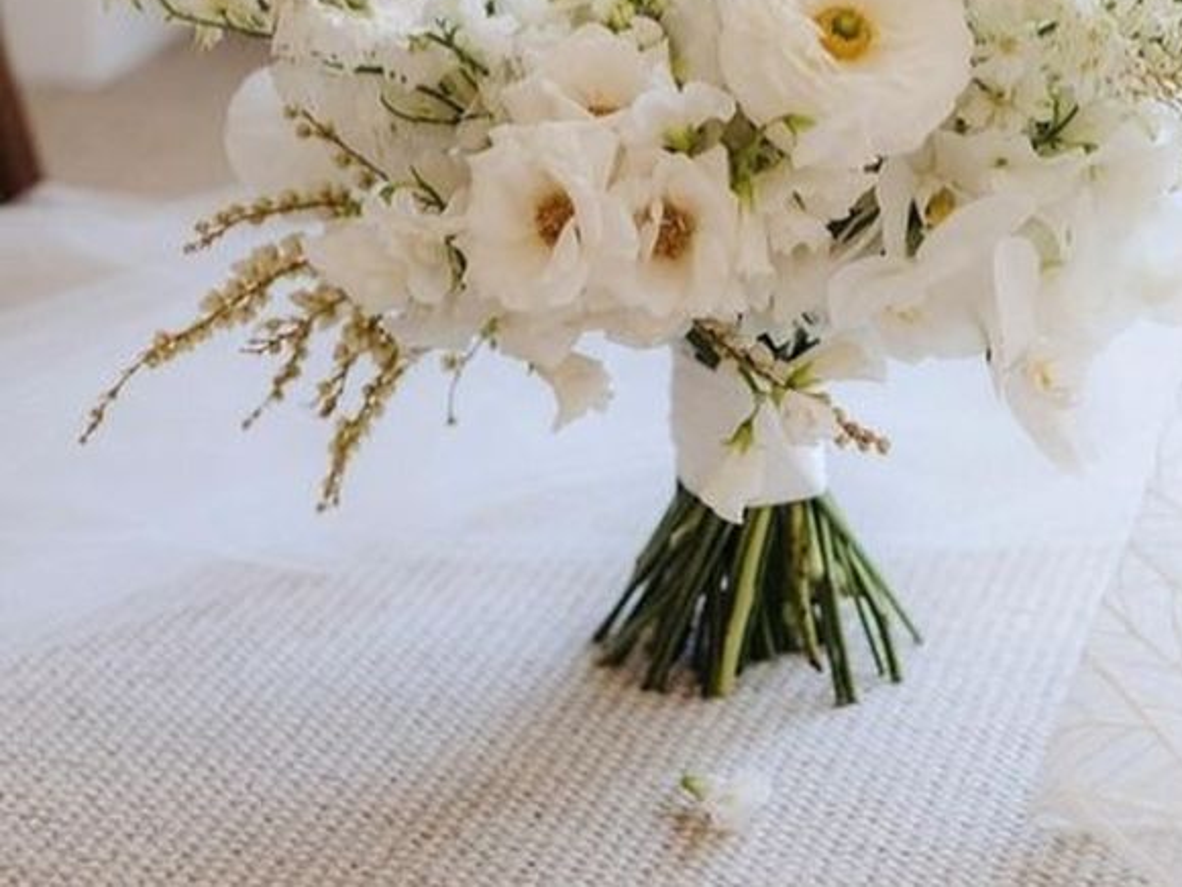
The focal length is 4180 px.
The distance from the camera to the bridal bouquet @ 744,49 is 4.1 ft.
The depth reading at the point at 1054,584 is 5.0 ft.
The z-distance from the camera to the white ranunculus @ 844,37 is 4.1 ft.
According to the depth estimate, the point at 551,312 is 4.2 ft from the camera.
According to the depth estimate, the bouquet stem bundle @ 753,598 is 4.7 ft from the camera.
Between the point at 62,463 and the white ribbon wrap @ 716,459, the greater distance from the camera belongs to the point at 62,463.
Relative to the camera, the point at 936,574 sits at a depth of 5.0 ft.
